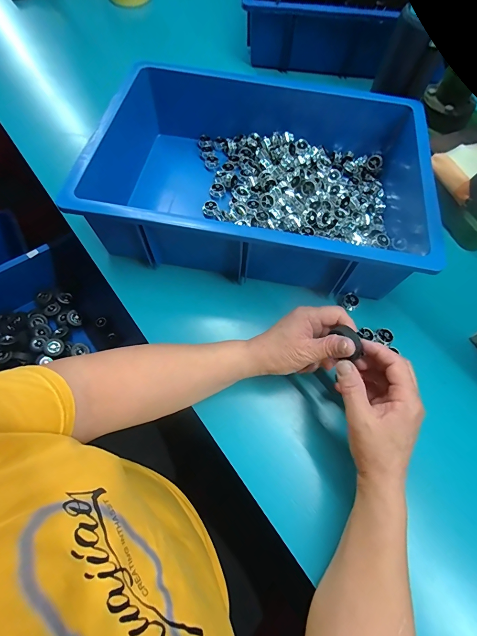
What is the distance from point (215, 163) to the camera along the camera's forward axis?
1.740 ft

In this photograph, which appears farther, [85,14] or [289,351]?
[85,14]

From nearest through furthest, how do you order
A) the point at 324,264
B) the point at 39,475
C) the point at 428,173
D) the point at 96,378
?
the point at 39,475 → the point at 96,378 → the point at 324,264 → the point at 428,173

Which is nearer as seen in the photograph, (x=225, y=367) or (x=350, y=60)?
(x=225, y=367)

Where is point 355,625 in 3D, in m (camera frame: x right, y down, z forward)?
(0.092, 0.242, 0.247)

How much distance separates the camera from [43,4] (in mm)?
834

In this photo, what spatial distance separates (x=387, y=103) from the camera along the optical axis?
0.488 metres

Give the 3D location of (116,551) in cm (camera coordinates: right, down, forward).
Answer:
(-8.3, 15.9, 21.3)

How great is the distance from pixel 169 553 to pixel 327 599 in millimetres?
143

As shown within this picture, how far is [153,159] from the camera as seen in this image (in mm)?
552

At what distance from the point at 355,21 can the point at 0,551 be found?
0.926m

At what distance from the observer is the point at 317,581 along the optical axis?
29.5 cm

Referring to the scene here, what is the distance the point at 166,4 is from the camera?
35.41 inches

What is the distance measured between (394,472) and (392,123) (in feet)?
1.716

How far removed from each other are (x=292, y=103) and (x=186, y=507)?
2.204ft

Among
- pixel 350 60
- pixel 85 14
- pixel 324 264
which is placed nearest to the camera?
pixel 324 264

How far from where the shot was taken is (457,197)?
0.488 meters

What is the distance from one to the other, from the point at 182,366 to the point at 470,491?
0.425 metres

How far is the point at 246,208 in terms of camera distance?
1.585 ft

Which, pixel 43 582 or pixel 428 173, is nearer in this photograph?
pixel 43 582

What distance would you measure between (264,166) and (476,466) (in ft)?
1.785

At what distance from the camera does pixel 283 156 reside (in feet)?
1.718

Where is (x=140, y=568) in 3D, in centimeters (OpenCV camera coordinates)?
(-7.0, 18.0, 22.5)
